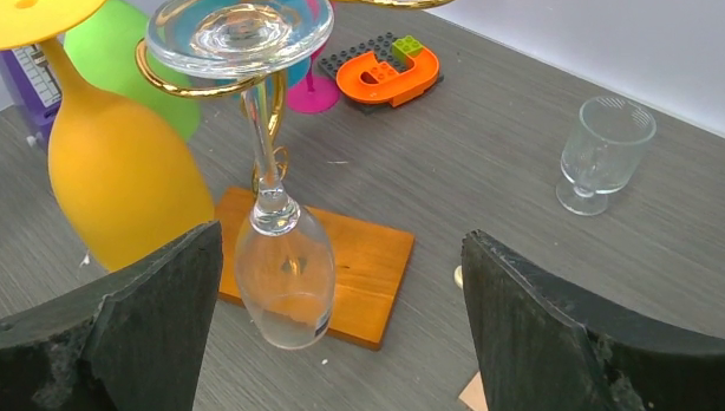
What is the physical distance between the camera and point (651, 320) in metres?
0.083

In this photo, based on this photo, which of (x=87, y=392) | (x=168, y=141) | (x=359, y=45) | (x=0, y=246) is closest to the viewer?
(x=87, y=392)

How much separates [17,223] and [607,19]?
0.753 m

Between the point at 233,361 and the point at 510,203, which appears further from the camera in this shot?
the point at 510,203

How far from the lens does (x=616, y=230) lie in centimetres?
53.6

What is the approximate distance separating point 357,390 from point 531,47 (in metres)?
0.554

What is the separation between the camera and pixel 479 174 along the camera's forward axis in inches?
23.26

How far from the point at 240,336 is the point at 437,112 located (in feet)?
1.207

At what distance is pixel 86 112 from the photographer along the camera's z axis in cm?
24.9

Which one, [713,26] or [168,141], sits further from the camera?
[713,26]

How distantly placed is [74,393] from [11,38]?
0.569 ft

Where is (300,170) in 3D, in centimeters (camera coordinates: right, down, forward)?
(-7.4, -4.2, 60.1)

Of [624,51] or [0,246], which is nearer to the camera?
[0,246]

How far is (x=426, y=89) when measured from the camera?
2.195 feet

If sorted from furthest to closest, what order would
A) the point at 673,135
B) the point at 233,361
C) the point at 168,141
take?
the point at 673,135
the point at 233,361
the point at 168,141

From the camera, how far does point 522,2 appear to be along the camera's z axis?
0.709 meters

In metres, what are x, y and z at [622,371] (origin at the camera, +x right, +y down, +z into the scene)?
(0.032, 0.020, 0.063)

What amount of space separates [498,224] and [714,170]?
266mm

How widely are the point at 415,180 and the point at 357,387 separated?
242 mm

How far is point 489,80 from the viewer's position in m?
0.693

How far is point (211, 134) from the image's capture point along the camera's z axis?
0.644 meters

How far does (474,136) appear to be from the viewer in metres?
0.630

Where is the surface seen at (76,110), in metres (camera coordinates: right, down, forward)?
(-0.143, -0.048, 0.248)
